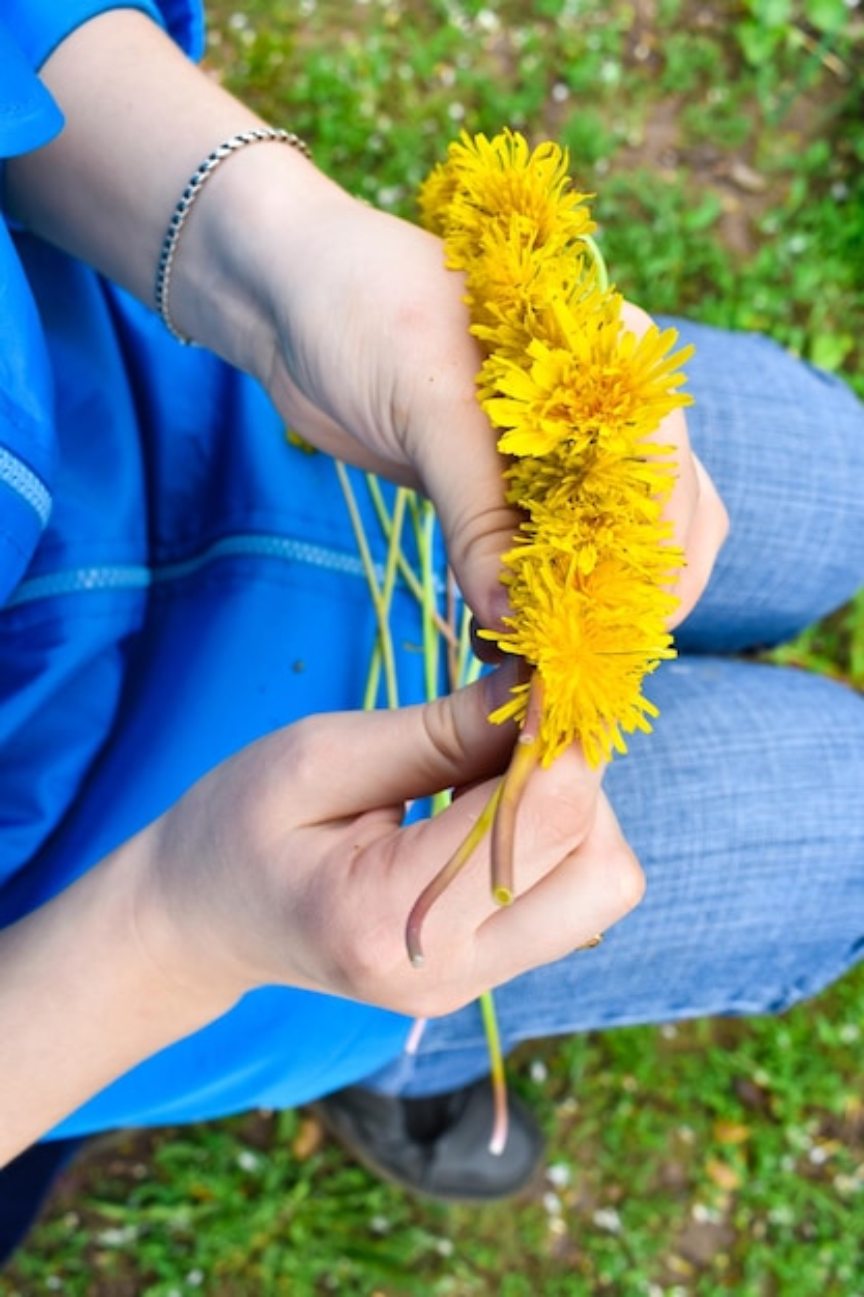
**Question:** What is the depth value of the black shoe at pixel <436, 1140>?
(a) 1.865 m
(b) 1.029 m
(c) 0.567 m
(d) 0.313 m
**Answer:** b

